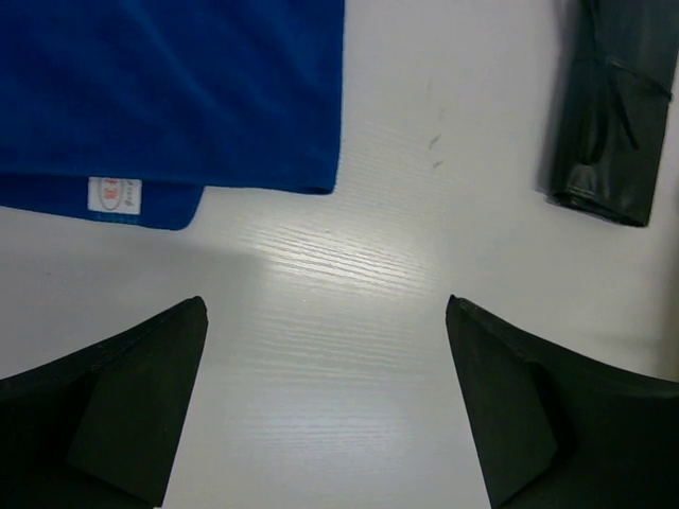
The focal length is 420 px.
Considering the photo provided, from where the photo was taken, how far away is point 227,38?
23.9 cm

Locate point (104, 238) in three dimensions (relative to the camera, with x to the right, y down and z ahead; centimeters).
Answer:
(-13.1, -0.9, 22.7)

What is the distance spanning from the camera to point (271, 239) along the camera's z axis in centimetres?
26.4

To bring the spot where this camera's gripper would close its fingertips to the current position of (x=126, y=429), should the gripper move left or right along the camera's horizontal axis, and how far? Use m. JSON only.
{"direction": "left", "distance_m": 0.043}

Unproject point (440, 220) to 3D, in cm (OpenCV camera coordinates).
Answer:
(7.4, -2.7, 31.6)

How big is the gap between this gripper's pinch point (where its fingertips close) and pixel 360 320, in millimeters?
148

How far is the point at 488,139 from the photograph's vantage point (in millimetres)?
329

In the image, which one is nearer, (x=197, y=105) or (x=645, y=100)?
(x=197, y=105)

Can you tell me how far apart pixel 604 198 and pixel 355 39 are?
244 millimetres

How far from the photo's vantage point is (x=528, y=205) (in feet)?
1.152

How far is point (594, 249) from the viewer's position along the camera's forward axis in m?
0.388

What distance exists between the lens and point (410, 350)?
0.311 meters

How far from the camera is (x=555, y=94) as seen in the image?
35.6 centimetres

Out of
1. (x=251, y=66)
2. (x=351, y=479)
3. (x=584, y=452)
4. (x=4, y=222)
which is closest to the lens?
(x=584, y=452)

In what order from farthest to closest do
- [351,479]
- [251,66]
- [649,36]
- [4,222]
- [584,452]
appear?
1. [649,36]
2. [351,479]
3. [251,66]
4. [4,222]
5. [584,452]

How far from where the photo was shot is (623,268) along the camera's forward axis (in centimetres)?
40.7

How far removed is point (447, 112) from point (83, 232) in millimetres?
255

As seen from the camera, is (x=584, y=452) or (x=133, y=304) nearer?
(x=584, y=452)

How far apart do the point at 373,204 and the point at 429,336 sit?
0.364 feet

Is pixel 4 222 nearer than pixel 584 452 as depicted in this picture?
No

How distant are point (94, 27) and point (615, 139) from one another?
1.253 ft

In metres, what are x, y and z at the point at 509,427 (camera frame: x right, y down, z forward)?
(0.038, 0.040, 0.095)

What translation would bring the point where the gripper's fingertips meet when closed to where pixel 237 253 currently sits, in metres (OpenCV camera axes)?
(-0.059, -0.019, 0.107)

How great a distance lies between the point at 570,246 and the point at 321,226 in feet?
0.790

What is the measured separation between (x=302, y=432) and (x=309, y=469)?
0.092 feet

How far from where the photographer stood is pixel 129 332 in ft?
0.363

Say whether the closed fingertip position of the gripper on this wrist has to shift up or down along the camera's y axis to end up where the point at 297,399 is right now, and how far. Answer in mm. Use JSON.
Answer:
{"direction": "down", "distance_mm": 78}
